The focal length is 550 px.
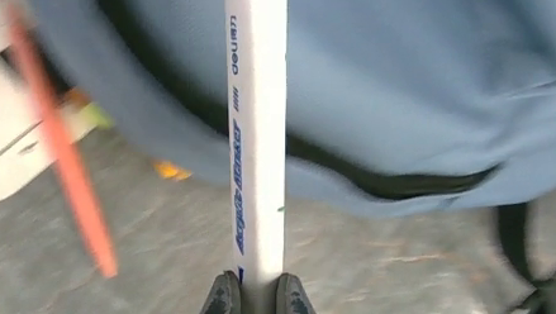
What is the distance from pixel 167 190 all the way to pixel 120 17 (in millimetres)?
143

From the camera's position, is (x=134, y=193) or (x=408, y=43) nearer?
(x=408, y=43)

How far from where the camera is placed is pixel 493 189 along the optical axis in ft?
0.929

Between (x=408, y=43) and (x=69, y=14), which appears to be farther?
(x=408, y=43)

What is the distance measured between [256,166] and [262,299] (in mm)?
29

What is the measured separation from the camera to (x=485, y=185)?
270 mm

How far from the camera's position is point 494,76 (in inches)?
9.33

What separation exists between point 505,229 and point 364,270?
0.383ft

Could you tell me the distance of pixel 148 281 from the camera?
11.81 inches

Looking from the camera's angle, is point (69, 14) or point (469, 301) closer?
point (69, 14)

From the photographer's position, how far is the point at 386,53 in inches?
8.11

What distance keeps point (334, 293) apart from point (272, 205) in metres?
0.236

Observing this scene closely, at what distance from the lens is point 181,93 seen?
19.1cm

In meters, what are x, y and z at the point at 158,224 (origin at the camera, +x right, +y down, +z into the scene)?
(-0.067, 0.038, 0.303)

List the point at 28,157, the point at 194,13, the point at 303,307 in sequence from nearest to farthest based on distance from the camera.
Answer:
1. the point at 303,307
2. the point at 194,13
3. the point at 28,157

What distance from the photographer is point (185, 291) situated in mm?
308

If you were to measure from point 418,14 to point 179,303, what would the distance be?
19.7 centimetres

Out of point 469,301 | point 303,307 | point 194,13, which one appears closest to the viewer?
point 303,307

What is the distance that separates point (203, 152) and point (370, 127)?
6.7 cm

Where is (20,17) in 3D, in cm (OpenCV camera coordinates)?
(-12.8, -6.9, 27.7)

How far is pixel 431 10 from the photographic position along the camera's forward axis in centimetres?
22.7

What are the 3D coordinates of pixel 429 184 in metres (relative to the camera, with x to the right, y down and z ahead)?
(0.062, 0.012, 0.226)

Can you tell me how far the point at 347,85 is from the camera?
18.8 cm
